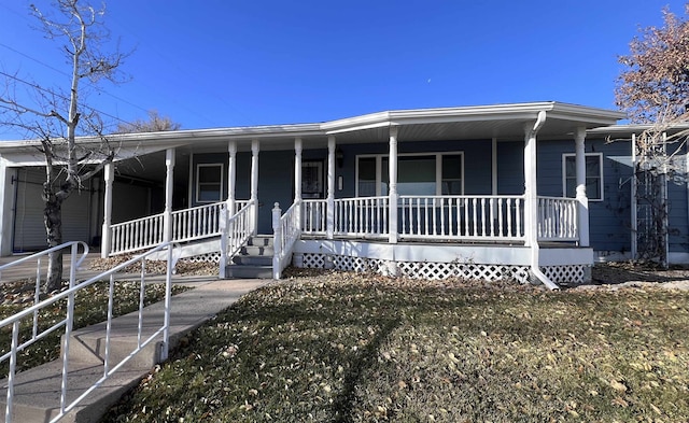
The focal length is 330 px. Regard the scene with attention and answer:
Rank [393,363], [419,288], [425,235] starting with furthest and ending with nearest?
[425,235], [419,288], [393,363]

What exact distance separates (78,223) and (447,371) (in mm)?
14645

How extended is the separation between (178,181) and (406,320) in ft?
45.1

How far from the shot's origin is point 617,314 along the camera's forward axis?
407 centimetres

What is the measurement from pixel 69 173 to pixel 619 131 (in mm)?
11957

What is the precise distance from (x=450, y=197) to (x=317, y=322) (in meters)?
3.95

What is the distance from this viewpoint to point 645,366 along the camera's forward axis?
111 inches

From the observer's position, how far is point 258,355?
9.86 feet

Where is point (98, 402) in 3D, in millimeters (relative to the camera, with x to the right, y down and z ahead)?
(-1686, 1306, 2271)

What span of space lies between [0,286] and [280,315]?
5269mm

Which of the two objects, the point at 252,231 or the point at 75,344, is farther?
the point at 252,231

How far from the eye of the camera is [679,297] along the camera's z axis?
4.90 meters

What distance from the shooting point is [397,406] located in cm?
235

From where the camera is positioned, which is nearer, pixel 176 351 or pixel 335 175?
pixel 176 351

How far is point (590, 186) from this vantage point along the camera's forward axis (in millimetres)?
8867

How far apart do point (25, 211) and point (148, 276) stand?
7524 mm

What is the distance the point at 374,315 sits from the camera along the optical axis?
4047mm

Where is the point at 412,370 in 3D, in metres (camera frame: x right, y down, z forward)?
(0.58, 1.34, 2.79)

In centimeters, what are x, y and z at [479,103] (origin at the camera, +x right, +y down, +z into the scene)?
(260, -207, 637)

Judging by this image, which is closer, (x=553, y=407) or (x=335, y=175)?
(x=553, y=407)

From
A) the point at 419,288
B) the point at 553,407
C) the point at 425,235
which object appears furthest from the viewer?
the point at 425,235

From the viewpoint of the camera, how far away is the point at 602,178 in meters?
8.77

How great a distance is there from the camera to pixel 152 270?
7.48 m
